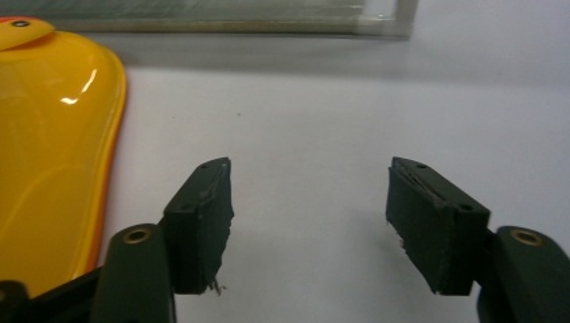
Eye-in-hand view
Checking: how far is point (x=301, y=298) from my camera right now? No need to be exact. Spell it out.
four inches
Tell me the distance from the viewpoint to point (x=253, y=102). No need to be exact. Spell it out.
seven inches
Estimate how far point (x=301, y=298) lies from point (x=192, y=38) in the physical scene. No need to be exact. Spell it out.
eight inches
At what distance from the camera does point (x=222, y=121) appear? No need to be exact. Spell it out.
seven inches
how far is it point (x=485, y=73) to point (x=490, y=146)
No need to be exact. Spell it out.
two inches
